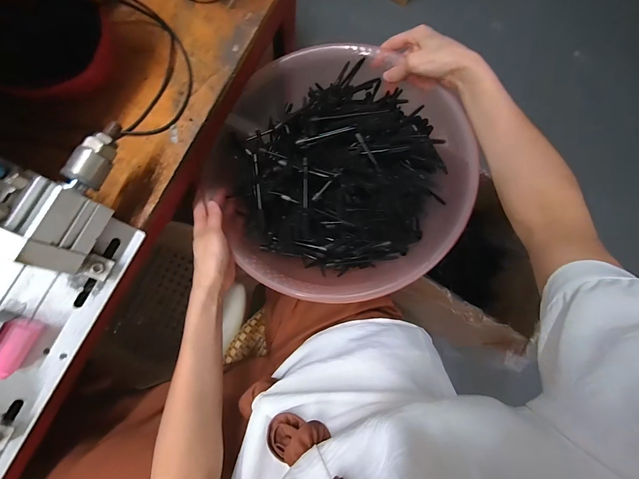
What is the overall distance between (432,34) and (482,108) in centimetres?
11.6

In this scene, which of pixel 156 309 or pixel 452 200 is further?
pixel 156 309

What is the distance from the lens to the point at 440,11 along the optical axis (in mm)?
1675

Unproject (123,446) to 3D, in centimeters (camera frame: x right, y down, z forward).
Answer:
(-25.6, 27.2, 40.7)

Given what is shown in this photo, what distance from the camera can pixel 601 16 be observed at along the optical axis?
1.244m

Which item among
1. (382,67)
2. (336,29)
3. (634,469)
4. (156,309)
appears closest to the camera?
(634,469)

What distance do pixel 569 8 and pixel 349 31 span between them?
36.02 inches

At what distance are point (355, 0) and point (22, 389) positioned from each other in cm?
159.9

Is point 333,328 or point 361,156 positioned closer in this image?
point 361,156

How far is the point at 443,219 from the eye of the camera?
409 millimetres

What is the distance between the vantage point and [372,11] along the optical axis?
4.475ft

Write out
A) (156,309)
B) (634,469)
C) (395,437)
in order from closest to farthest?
(634,469)
(395,437)
(156,309)

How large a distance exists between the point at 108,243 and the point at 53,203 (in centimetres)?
7.5

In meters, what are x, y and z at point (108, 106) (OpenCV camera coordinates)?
(-0.236, -0.149, 0.355)

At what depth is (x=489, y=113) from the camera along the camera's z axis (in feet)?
1.223

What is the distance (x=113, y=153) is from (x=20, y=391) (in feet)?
0.793

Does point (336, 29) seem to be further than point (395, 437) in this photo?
Yes

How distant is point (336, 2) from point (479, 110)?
4.214 feet

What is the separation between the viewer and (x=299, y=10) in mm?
1385

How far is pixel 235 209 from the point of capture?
1.480ft

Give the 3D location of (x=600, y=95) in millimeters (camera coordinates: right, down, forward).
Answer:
(1195, -610, 1338)

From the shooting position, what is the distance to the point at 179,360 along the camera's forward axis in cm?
34.8

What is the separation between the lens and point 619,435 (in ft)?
0.543
